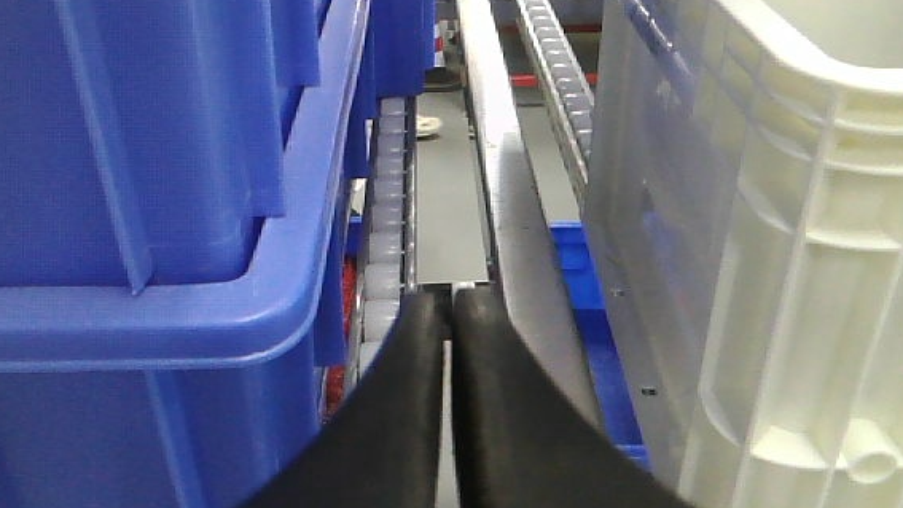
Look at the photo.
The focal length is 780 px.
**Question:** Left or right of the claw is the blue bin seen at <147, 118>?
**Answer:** Left

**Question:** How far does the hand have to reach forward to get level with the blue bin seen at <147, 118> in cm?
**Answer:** About 8.2 centimeters

